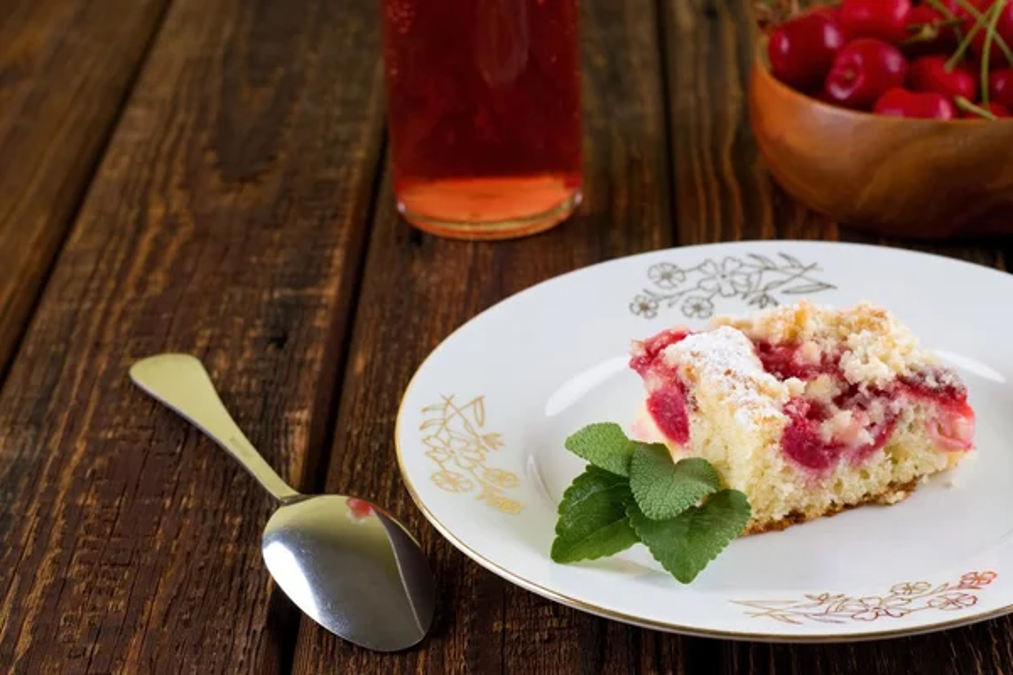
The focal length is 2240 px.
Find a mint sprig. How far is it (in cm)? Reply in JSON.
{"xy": [645, 505], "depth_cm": 51.7}
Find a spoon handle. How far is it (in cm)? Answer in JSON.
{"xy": [205, 410], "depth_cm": 61.3}
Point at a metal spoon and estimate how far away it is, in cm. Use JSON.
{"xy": [313, 530], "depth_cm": 54.6}
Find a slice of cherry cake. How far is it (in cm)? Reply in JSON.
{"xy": [806, 407], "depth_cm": 54.5}
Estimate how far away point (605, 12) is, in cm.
86.3
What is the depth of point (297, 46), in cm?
84.2
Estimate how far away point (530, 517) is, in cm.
53.8
